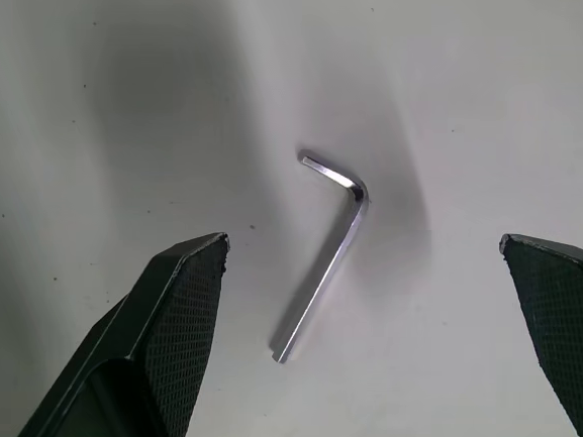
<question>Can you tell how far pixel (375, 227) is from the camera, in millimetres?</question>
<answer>140</answer>
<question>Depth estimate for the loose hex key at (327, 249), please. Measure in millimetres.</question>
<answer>139</answer>
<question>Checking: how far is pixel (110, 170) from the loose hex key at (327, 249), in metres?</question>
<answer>0.080</answer>
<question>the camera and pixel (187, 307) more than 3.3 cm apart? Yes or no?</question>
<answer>Yes</answer>
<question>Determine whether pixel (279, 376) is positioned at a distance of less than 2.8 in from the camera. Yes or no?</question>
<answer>No</answer>
